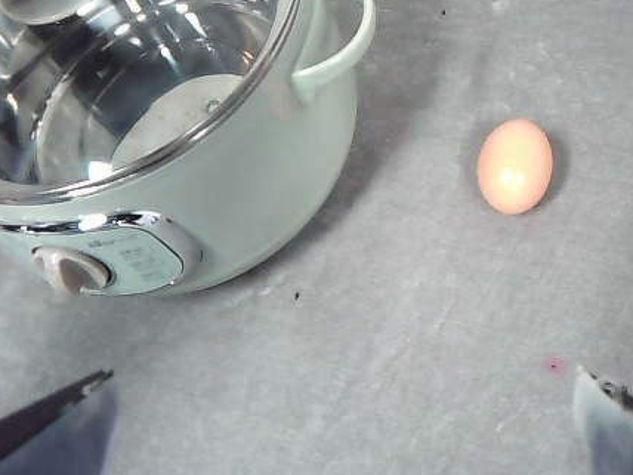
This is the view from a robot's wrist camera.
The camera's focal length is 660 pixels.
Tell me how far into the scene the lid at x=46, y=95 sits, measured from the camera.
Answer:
Around 44.5cm.
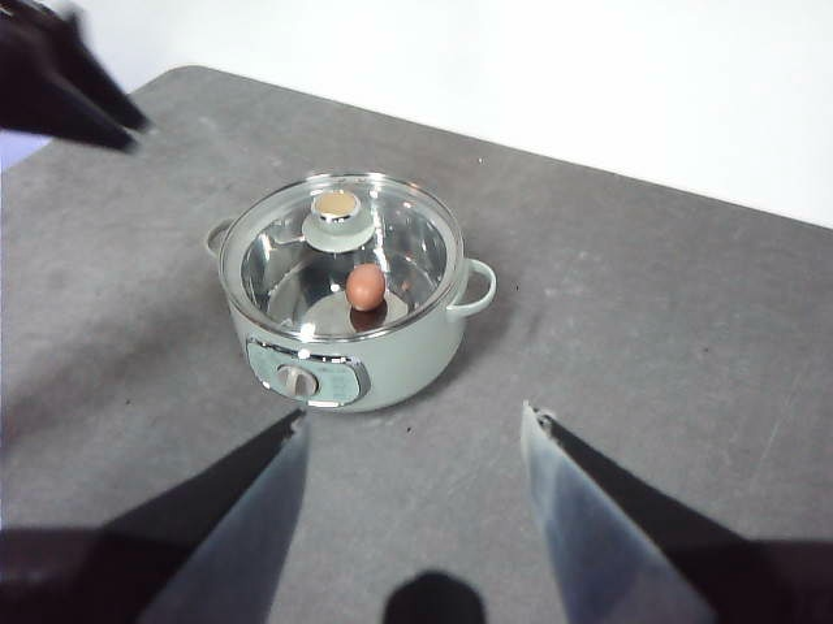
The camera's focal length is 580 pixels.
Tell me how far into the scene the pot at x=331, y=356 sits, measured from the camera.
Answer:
Around 51.3cm.
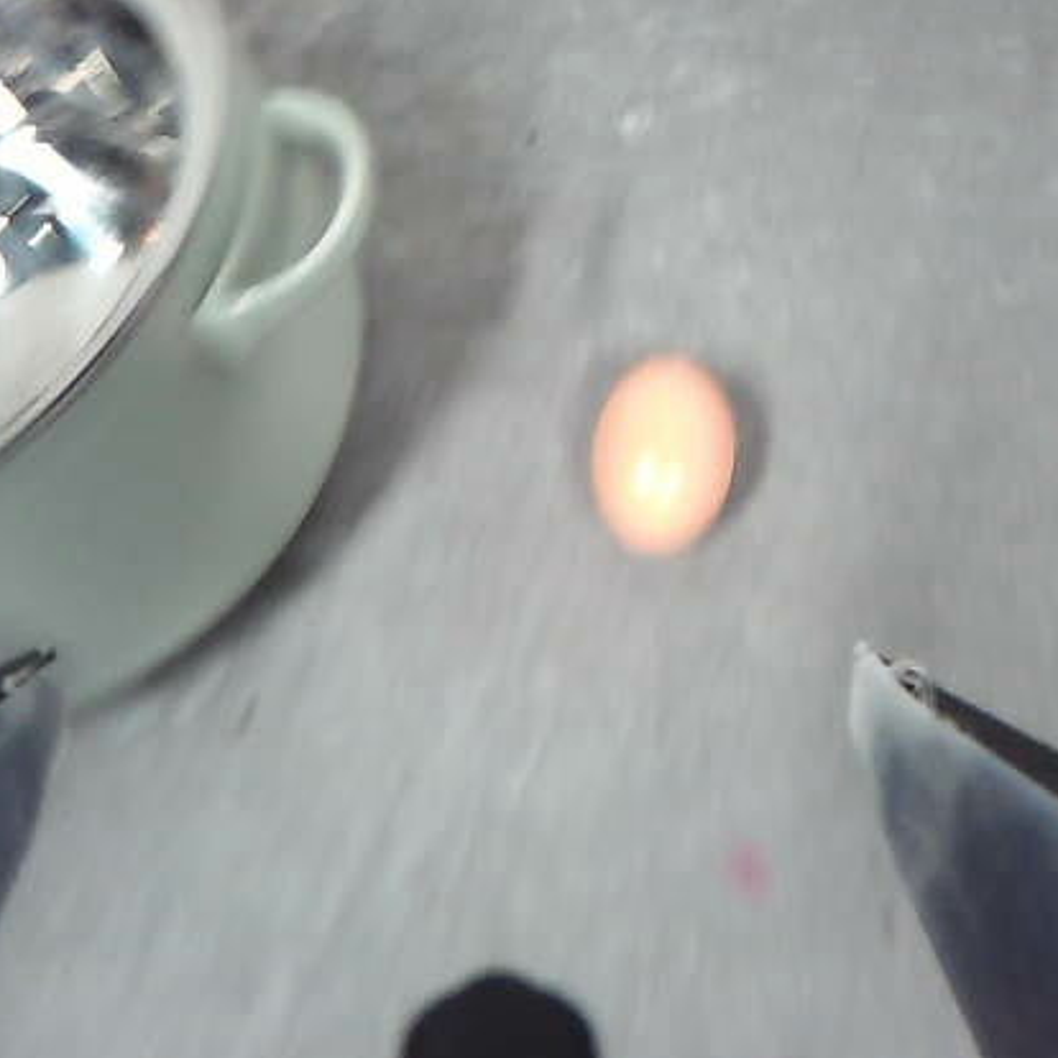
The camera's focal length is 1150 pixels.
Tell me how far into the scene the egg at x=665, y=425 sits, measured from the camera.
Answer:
Around 33.8cm.
